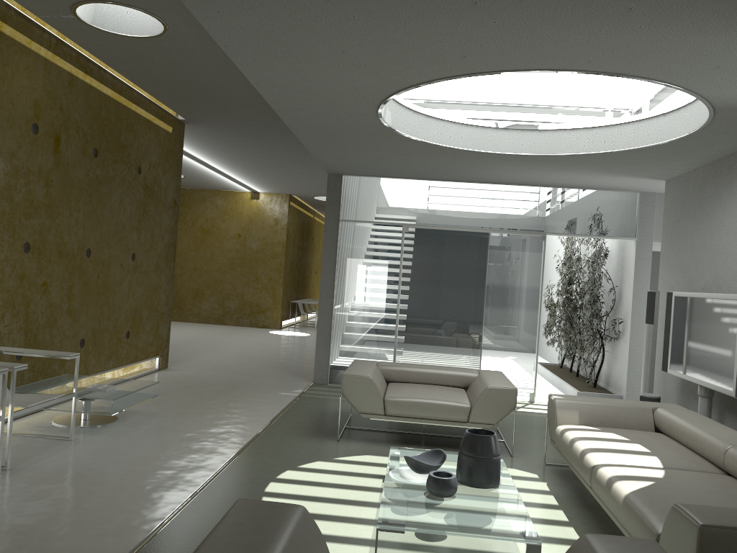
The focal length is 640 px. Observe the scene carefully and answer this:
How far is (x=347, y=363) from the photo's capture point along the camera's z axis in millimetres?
8170

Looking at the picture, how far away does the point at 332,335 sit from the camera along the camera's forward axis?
8185mm

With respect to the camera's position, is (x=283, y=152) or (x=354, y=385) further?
(x=283, y=152)

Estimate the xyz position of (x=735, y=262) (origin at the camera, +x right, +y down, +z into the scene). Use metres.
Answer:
(3.09, -0.12, 5.37)

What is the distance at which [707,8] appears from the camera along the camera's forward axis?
9.34 feet

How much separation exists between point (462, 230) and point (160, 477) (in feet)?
16.3

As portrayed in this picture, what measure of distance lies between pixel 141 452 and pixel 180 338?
7.66 meters

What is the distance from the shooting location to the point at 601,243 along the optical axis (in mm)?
8701

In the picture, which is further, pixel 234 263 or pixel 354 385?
pixel 234 263

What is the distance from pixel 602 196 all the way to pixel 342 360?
3847 millimetres

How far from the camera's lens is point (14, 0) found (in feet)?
15.8

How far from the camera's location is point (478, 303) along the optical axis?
315 inches

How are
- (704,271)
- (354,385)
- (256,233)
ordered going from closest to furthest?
(354,385) < (704,271) < (256,233)

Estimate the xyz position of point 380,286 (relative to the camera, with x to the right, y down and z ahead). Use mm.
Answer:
(152, 133, 8146)

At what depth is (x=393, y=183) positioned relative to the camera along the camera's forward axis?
26.7 ft

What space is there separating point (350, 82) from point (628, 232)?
497cm

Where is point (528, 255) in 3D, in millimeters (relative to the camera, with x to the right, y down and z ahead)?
(1997, -256, 7960)

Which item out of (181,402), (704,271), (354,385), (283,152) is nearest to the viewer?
(354,385)

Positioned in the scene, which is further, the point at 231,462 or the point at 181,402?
the point at 181,402

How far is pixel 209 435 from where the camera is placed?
5.31m

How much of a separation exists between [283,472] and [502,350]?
13.8ft

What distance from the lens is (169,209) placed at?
8.29m

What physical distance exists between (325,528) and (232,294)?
492 inches
